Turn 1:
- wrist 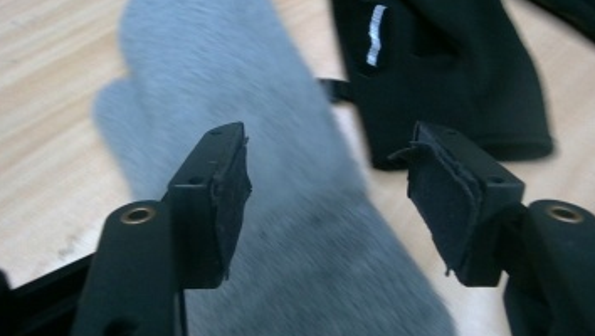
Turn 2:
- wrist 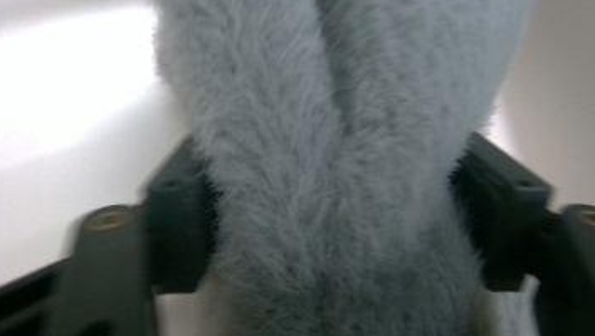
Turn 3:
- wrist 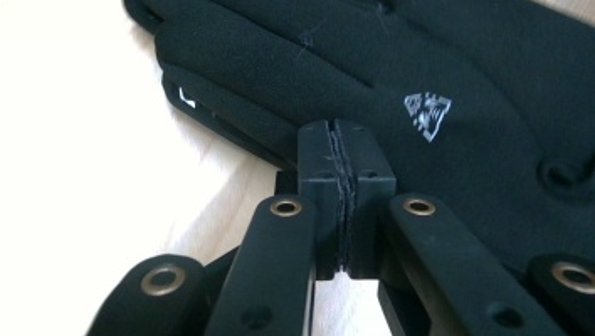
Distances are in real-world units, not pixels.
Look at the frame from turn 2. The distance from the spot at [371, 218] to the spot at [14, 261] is 11.4 cm.
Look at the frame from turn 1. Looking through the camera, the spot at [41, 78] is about 19.7 cm away.
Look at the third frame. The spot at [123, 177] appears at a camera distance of 11.5 cm.
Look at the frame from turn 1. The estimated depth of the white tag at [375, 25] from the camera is 18.9 cm.
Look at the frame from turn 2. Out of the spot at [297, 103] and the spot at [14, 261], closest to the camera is the spot at [297, 103].
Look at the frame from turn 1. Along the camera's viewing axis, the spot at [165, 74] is 18.2 cm out.
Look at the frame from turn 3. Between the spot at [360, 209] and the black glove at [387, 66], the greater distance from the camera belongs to the black glove at [387, 66].
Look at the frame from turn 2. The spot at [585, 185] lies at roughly 17.1 cm from the camera.
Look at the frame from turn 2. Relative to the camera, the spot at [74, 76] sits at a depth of 12.7 cm.
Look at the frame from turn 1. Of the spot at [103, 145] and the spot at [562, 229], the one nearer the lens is the spot at [562, 229].
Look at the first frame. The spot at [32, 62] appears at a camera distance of 20.1 cm.
